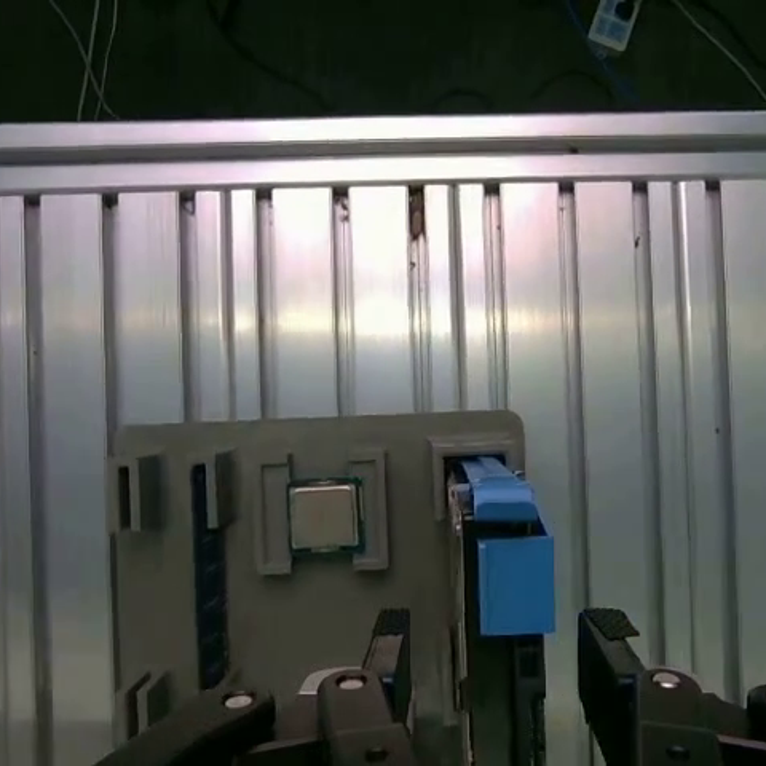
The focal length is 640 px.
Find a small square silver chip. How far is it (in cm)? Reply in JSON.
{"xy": [321, 509], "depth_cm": 30.8}
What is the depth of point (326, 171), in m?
0.332
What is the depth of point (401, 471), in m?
0.321
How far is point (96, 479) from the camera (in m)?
0.325
